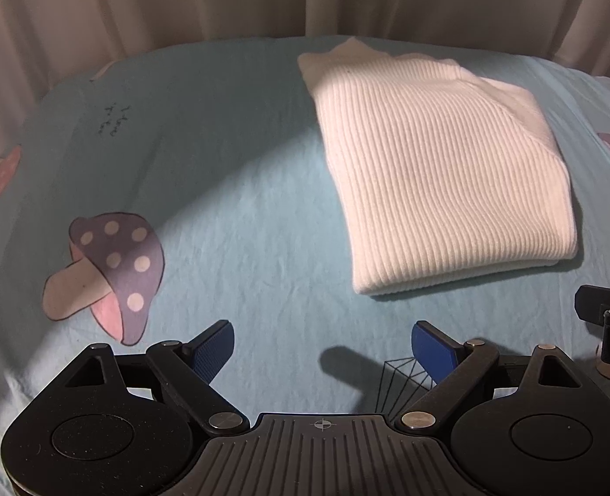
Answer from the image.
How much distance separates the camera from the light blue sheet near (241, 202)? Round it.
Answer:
The camera is 28 cm from the light blue sheet near (241, 202).
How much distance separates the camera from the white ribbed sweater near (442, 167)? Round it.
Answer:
The camera is 23 cm from the white ribbed sweater near (442, 167).
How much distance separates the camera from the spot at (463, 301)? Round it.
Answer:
The camera is 23 cm from the spot at (463, 301).
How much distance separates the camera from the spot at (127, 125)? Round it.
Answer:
The camera is 36 cm from the spot at (127, 125).
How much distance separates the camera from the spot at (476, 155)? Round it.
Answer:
The camera is 23 cm from the spot at (476, 155).
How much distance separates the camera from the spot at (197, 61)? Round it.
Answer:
The camera is 43 cm from the spot at (197, 61).
